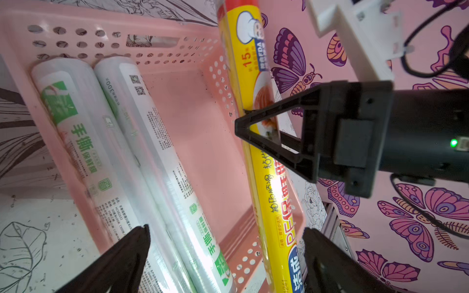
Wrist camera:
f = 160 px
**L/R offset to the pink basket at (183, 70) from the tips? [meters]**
Left by 0.077 meters.

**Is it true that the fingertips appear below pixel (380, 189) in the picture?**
Yes.

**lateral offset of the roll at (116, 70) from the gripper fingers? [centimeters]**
Left by 12.2 centimeters.

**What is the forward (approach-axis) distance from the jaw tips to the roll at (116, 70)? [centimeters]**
Approx. 13.4 centimeters.

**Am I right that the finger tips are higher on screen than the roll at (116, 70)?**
No.

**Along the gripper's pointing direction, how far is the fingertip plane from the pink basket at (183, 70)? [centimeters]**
Approx. 25.4 centimeters.

